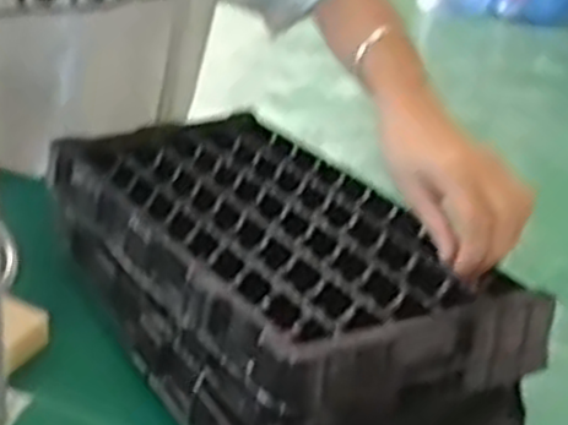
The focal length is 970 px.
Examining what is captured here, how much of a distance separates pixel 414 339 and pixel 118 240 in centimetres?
22.0

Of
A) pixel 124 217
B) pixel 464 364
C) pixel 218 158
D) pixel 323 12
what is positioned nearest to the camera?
pixel 464 364

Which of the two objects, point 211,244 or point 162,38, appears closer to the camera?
point 211,244

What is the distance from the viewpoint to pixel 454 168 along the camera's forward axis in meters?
0.674

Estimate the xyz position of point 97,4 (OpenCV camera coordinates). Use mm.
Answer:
(-181, -203, 930)

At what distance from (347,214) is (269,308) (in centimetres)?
13.5

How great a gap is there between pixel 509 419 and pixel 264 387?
0.191 meters

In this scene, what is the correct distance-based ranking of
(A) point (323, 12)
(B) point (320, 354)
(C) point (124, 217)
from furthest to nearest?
(A) point (323, 12), (C) point (124, 217), (B) point (320, 354)

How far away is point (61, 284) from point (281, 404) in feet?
0.863

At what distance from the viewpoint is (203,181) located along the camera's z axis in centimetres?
74.4

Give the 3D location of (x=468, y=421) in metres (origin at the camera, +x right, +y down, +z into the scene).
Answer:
(0.117, 0.136, 0.644)

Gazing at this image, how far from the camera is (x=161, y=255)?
64.0 centimetres

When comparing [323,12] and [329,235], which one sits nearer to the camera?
[329,235]

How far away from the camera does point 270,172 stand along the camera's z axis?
77.7 cm

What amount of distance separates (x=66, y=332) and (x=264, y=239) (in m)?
0.164

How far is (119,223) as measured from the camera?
0.690m

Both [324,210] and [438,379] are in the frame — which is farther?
[324,210]

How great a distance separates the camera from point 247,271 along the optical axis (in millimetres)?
632

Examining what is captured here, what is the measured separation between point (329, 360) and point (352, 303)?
0.252 feet

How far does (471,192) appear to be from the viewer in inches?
26.14

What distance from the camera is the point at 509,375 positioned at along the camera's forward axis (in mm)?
629

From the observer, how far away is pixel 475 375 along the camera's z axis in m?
0.620

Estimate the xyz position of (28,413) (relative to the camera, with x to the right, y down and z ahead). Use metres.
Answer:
(-0.176, 0.140, 0.652)
